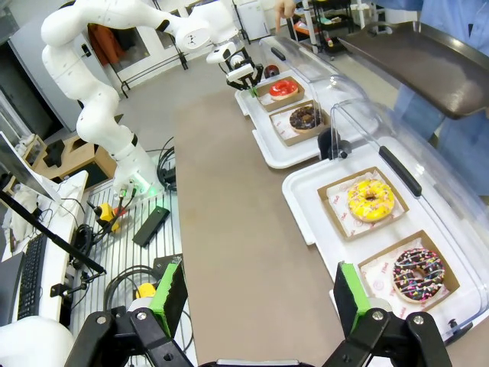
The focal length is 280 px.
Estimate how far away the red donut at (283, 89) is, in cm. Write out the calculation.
True size ≈ 9.1 cm
Edges: (270, 94), (296, 83)
Apparent size = sqrt((296 - 270)^2 + (94 - 83)^2) = 28 px
Distance = focal length * true size / apparent size = 280 * 9.1 / 28 = 91.0 cm
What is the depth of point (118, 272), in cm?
80.2
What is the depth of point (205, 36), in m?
0.705
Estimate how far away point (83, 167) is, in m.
2.254
